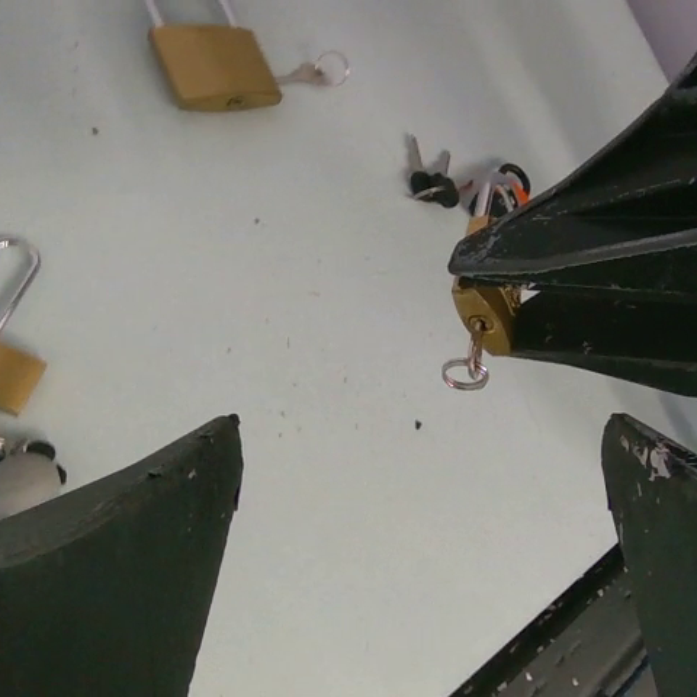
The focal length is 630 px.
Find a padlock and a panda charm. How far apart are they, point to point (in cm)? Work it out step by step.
Padlock: pixel (211, 57), depth: about 37.2 cm
Panda charm: pixel (22, 475), depth: about 25.8 cm
Difference across the image: about 23.1 cm
Depth difference = 37.2 - 25.8 = 11.4 cm
Straight-line distance = sqrt(difference across the image^2 + depth difference^2) = sqrt(23.1^2 + 11.4^2) = 25.8 cm
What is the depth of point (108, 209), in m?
0.33
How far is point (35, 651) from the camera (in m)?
0.07
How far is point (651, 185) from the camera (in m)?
0.17
